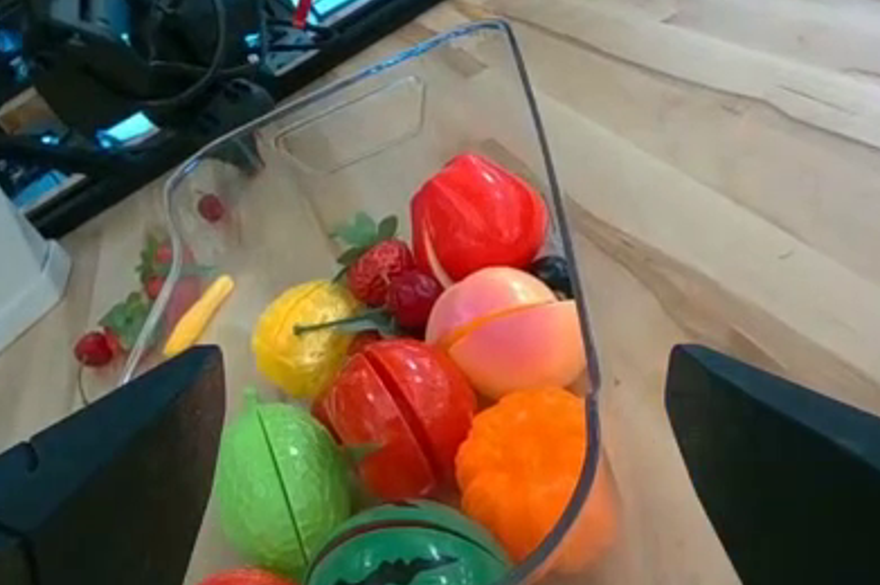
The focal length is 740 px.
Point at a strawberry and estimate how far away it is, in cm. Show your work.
Position in the image: (412, 291)
Opposite edges: (398, 323), (423, 272)
Size in pixels = √((423 - 398)² + (323 - 272)²) = 57 px
Real size ≈ 2.3 cm
Distance = focal length × real size / size in pixels = 740 × 2.3 / 57 = 29.9 cm
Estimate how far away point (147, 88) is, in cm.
46.6
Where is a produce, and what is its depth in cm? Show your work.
Position in the image: (282, 491)
Opposite edges: (229, 541), (321, 427)
Size in pixels = √((321 - 229)² + (541 - 427)²) = 146 px
Real size ≈ 4.8 cm
Distance = focal length × real size / size in pixels = 740 × 4.8 / 146 = 24.3 cm
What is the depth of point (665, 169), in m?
0.351
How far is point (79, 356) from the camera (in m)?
0.459
